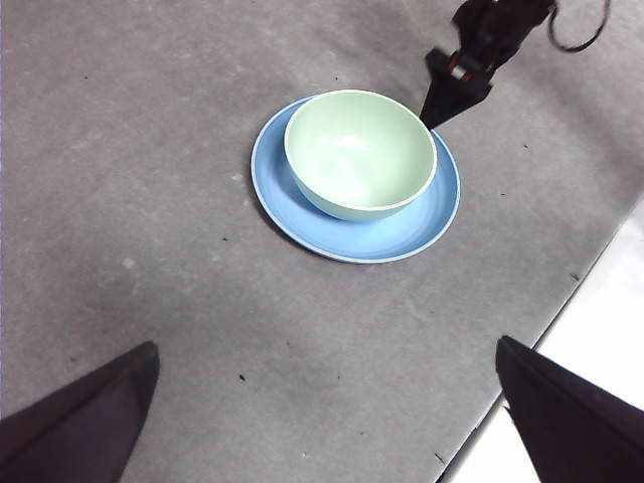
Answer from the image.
In terms of distance to the camera, which is greater: pixel (156, 205) or pixel (211, 381)?
A) pixel (156, 205)
B) pixel (211, 381)
A)

Where along the depth axis is pixel (63, 437), counting from the camera?
A) 17 cm
B) 8 cm
C) 2 cm
D) 4 cm
B)

Guess how far pixel (156, 264) is from the lens.
A) 13 cm
B) 22 cm
C) 38 cm
D) 66 cm
C)

Find the distance between pixel (156, 264) and pixel (156, 205).
A) 6 cm
B) 10 cm
A)

Find out if pixel (341, 325) is farther than 60 cm from the camera
A) No
B) Yes
A)

